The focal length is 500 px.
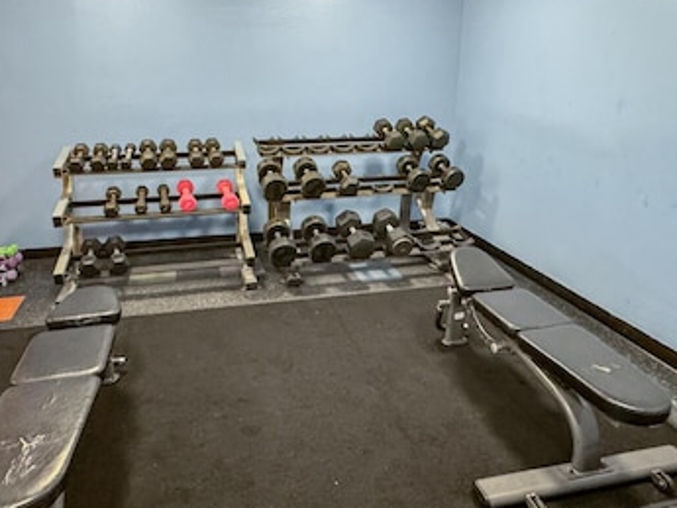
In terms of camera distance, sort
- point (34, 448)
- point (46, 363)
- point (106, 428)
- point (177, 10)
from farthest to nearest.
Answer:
point (177, 10) → point (106, 428) → point (46, 363) → point (34, 448)

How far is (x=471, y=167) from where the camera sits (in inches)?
163

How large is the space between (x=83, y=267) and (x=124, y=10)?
1742 millimetres

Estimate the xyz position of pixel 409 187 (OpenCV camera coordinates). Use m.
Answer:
(0.49, -0.49, 3.53)

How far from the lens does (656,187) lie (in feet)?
8.50

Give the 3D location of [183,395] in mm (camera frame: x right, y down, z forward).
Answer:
(-700, 612, 2322)

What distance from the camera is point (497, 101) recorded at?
371 cm

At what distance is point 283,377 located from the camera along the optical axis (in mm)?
2472

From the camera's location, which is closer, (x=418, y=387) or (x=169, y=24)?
(x=418, y=387)

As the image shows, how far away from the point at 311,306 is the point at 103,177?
1812mm

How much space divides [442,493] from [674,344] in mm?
1549

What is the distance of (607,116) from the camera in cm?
281

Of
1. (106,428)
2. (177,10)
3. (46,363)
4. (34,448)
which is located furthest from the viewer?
(177,10)

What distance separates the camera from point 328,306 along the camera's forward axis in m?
3.14

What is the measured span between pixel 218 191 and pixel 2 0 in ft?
6.09

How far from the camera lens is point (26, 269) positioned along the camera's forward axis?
346 centimetres

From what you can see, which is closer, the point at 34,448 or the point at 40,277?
the point at 34,448

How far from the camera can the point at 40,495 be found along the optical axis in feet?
4.05

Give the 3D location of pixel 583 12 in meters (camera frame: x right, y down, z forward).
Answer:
(1.42, -1.42, 2.84)

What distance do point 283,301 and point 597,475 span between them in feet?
6.10

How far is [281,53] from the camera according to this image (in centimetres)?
359

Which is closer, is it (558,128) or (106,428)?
(106,428)

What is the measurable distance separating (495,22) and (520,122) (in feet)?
2.62
